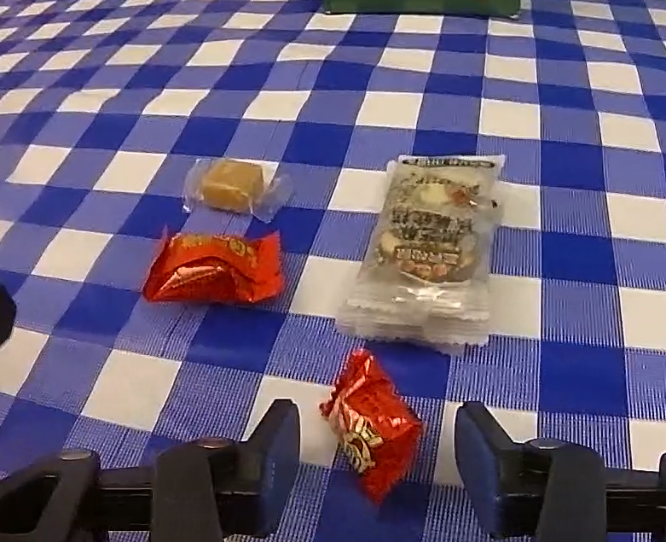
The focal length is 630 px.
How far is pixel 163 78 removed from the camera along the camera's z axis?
0.339m

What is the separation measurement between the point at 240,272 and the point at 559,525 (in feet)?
0.512

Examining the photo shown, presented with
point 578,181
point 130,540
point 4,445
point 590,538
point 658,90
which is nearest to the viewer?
point 590,538

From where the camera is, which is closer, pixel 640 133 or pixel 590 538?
pixel 590 538

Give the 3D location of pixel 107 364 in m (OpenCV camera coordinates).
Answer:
(-0.076, 0.031, 0.204)

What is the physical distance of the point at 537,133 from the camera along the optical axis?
0.272m

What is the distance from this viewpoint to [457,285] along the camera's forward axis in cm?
19.1

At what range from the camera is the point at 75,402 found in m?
0.193

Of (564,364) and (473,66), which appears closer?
(564,364)

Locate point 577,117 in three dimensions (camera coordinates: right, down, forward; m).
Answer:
(0.115, -0.072, 0.279)

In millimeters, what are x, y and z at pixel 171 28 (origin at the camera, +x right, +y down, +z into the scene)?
(-108, -158, 390)

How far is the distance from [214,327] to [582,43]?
0.270 meters

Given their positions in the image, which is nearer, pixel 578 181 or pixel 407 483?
pixel 407 483

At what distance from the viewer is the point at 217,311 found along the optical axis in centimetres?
21.7

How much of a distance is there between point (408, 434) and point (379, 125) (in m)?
0.172

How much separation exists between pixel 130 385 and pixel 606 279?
0.165 meters

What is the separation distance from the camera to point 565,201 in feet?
0.790

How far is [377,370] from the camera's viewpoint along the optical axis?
0.169 metres

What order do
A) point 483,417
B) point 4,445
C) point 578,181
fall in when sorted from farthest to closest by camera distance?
1. point 578,181
2. point 4,445
3. point 483,417

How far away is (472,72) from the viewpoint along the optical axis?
31.4 cm

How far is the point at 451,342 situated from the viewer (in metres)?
0.198

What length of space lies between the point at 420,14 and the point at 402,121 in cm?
13.1

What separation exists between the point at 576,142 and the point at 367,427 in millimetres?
177
